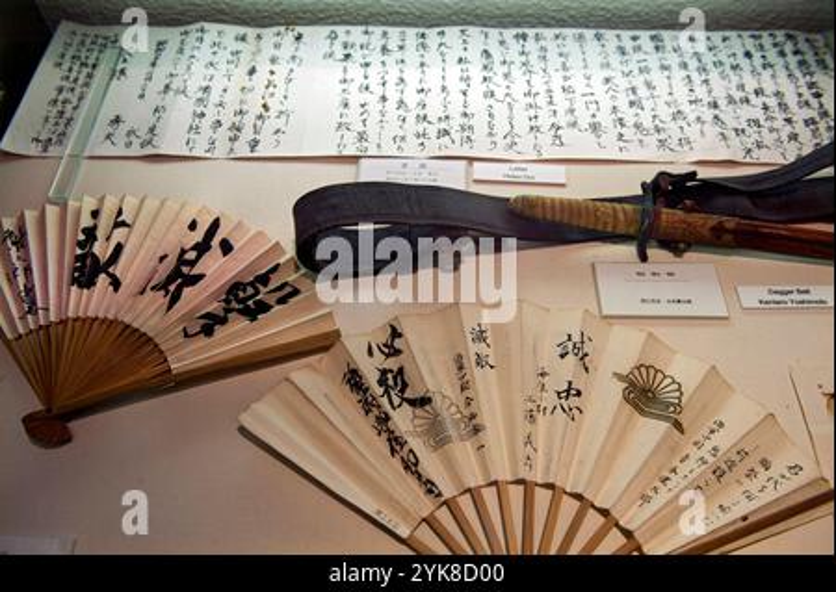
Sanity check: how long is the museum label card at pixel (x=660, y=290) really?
About 9.6 centimeters

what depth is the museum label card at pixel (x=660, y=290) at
About 91.1 centimeters

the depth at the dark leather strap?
About 96.9 centimeters

